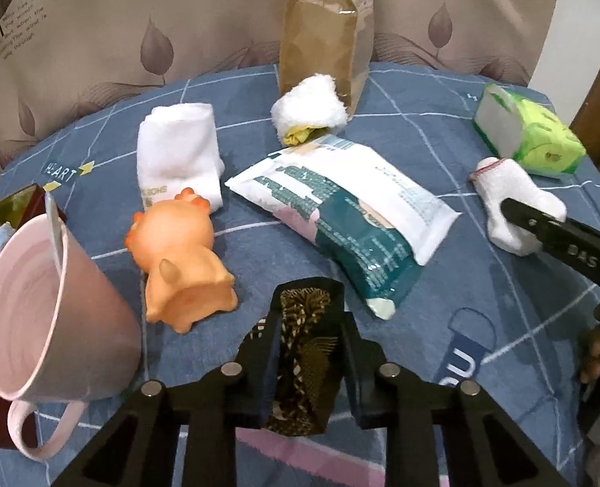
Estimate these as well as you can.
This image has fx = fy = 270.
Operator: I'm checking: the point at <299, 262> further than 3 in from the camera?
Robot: Yes.
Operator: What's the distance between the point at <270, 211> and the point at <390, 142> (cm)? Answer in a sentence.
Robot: The point at <270, 211> and the point at <390, 142> are 13.8 cm apart.
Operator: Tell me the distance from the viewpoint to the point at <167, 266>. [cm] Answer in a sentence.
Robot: The camera sees the point at <167, 266> at a depth of 10.7 cm.
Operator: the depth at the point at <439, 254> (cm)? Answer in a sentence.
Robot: In this image, the depth of the point at <439, 254> is roughly 16.4 cm.
